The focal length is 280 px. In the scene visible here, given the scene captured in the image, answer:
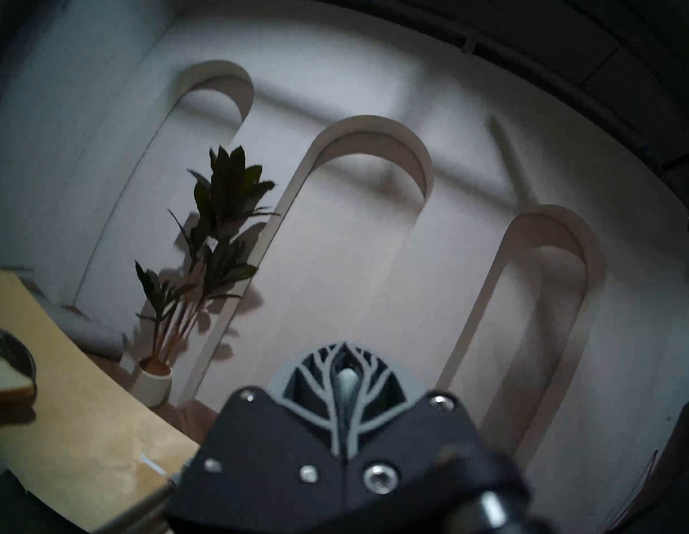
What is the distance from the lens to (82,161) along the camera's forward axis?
173.9cm

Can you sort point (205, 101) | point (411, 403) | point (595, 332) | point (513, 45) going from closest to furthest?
point (411, 403)
point (595, 332)
point (205, 101)
point (513, 45)

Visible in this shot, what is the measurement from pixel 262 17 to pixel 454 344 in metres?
2.699

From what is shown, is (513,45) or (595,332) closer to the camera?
(595,332)

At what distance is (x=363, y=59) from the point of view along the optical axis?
1726 millimetres

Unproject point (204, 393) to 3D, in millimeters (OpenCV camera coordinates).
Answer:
(-937, 842, 1717)

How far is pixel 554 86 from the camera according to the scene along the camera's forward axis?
168.0 cm

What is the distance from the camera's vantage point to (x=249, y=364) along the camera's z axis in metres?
1.727

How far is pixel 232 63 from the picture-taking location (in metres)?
1.769

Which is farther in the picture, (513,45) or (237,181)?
(513,45)

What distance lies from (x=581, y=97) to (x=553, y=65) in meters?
1.203

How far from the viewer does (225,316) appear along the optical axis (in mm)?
1676

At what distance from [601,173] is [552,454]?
188.8cm

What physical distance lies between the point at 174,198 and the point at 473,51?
2.417m

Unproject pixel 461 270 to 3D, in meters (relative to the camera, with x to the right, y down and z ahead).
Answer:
(0.670, 0.022, 1.539)

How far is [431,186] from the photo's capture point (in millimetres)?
1641

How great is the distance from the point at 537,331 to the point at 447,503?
208.2cm

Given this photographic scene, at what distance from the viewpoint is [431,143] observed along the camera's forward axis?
1.636 meters

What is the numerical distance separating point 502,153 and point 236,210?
1648mm

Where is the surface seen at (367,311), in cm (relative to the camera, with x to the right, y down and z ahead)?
(14.4, 27.9, 172.4)

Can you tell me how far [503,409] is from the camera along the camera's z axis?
162.1 cm

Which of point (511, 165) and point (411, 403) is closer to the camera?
point (411, 403)

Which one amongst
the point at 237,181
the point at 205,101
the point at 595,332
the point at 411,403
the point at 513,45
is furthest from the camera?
the point at 513,45
